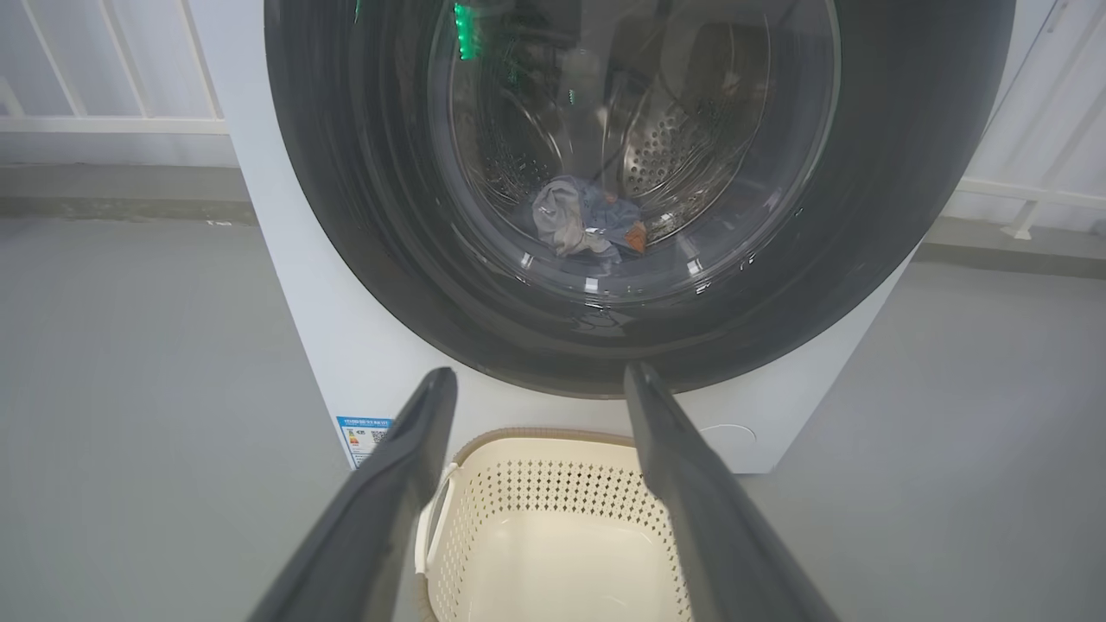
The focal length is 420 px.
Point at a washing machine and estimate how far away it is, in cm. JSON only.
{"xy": [581, 187], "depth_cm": 41.3}
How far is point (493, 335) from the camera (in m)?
0.37
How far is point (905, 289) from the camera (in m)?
1.04
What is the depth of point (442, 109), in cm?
30.8
